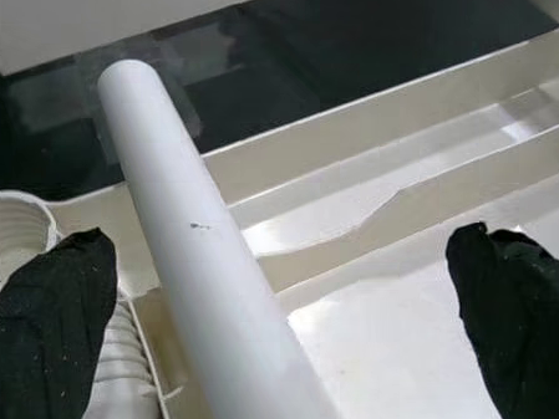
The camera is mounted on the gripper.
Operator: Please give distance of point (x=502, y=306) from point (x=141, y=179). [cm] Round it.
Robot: 11 centimetres
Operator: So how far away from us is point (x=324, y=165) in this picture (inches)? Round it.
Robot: 10 inches
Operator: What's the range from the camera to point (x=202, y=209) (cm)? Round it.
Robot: 15 centimetres
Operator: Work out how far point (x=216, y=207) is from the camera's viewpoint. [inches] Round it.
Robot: 6 inches
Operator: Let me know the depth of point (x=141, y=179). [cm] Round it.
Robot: 16 centimetres
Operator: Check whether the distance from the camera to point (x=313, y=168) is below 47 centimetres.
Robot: yes
